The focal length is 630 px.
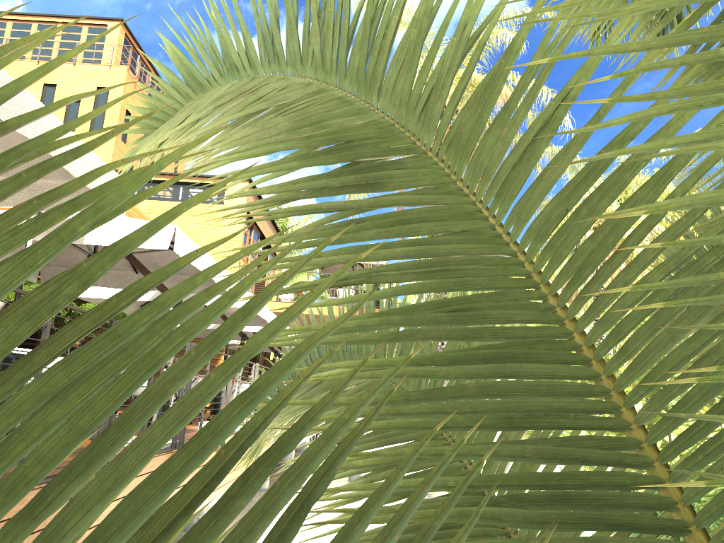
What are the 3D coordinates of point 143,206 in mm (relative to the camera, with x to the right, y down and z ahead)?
(-6863, -1676, 19660)

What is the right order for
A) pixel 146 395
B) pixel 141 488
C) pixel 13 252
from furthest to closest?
pixel 13 252
pixel 146 395
pixel 141 488

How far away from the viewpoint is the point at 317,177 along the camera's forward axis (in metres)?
0.89

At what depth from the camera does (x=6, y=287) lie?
1.37ft

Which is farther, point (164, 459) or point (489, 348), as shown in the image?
point (164, 459)

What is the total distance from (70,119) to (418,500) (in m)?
32.5

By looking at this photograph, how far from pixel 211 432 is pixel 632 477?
0.39m

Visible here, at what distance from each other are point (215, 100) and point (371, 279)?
0.90 m

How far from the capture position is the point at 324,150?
0.94m

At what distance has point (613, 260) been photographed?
0.67 meters

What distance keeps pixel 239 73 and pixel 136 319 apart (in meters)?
1.21

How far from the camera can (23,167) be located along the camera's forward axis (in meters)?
4.13

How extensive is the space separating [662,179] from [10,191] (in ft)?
2.01

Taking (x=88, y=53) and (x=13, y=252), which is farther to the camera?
(x=88, y=53)

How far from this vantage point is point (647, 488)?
0.56 meters

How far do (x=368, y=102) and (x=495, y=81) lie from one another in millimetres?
296

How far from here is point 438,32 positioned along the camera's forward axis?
3.18 feet

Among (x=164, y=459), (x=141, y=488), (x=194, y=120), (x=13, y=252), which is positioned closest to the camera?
(x=141, y=488)

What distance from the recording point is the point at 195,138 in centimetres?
132

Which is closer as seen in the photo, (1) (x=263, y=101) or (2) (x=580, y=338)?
(2) (x=580, y=338)

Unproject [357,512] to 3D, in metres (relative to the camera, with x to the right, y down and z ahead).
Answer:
(0.00, 0.16, 0.40)

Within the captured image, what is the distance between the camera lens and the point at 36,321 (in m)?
0.41

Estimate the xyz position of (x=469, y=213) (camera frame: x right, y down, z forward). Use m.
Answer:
(0.14, -0.06, 0.79)
